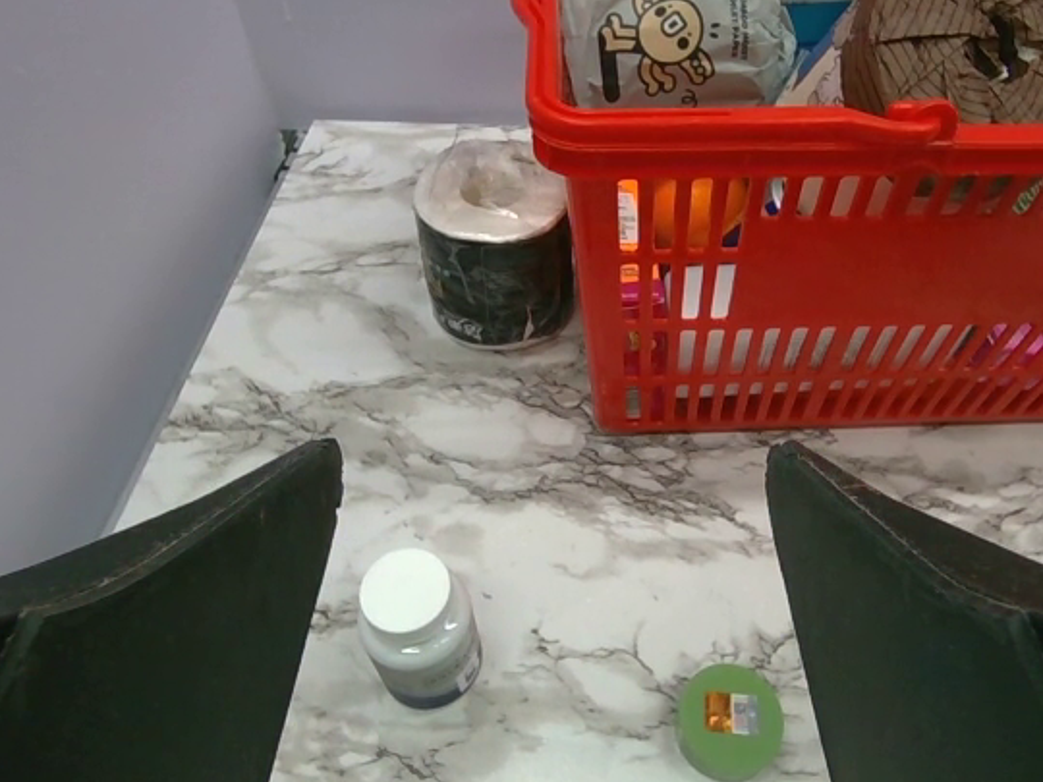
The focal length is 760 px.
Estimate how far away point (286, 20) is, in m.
0.65
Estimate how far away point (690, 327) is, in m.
0.39
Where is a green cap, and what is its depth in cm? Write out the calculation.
Position in the image: (731, 726)
Edges: (676, 724), (783, 724)
Size in pixels = 783 - 676 = 107 px
Actual size: about 5.0 cm
Depth = focal length * actual size / size in pixels = 760 * 5.0 / 107 = 35.5 cm
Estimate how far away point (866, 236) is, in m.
0.34
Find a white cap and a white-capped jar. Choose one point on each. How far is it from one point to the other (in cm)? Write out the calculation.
White cap: at (406, 586), depth: about 32.0 cm
White-capped jar: at (414, 624), depth: about 30.9 cm
Gap across the image: about 1.4 cm
Depth gap = 32.0 - 30.9 = 1.1 cm
Distance = sqrt(gap across the image^2 + depth gap^2) = sqrt(1.4^2 + 1.1^2) = 1.8 cm
